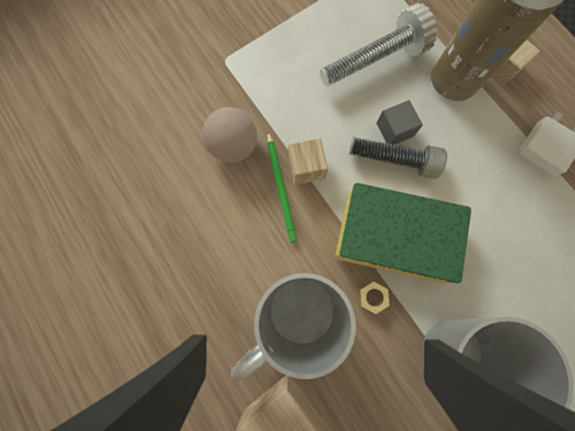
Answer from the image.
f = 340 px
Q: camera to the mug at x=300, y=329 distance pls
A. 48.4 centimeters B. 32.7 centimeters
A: B. 32.7 centimeters
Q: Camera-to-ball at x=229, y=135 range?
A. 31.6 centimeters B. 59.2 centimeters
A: A. 31.6 centimeters
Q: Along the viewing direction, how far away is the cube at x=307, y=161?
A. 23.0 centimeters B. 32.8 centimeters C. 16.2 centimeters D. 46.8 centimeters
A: B. 32.8 centimeters
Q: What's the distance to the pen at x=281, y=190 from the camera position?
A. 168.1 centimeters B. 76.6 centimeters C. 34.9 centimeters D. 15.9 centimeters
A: C. 34.9 centimeters
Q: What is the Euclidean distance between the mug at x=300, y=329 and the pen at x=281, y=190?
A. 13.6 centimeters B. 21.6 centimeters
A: A. 13.6 centimeters
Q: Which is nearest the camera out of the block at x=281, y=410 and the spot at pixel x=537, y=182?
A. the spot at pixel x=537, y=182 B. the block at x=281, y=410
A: B. the block at x=281, y=410
